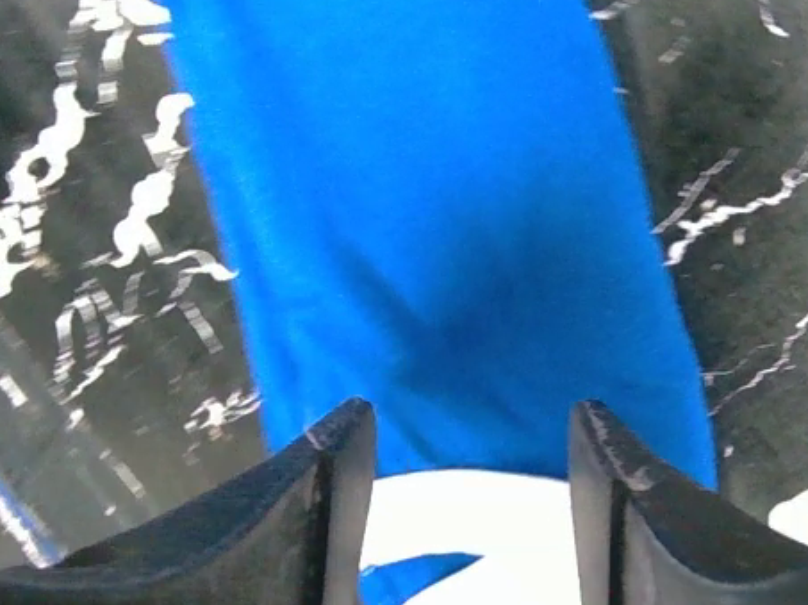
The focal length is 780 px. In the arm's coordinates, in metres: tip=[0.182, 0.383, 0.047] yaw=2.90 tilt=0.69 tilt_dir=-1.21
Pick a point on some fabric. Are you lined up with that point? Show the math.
Fabric: at (393, 65)
Spot straight below the gripper: (515, 373)
Error right in the image ≈ -0.029 m
Error up in the image ≈ 0.064 m
Image right, in the arm's axes = (cos(yaw), sin(yaw)) = (cos(2.90), sin(2.90)) = (-0.971, 0.239)
Image up, in the arm's axes = (-sin(yaw), cos(yaw)) = (-0.239, -0.971)
Move = error right × image right + error up × image up = -0.029 × (-0.971, 0.239) + 0.064 × (-0.239, -0.971) = (0.013, -0.069) m
Target = tip + move = (0.182, 0.383) + (0.013, -0.069) = (0.195, 0.314) m
Distance to move = √(0.013² + (-0.069)²) = 0.070 m
Lined up (within 0.02 m)? 0.070 ≥ 0.02, so no
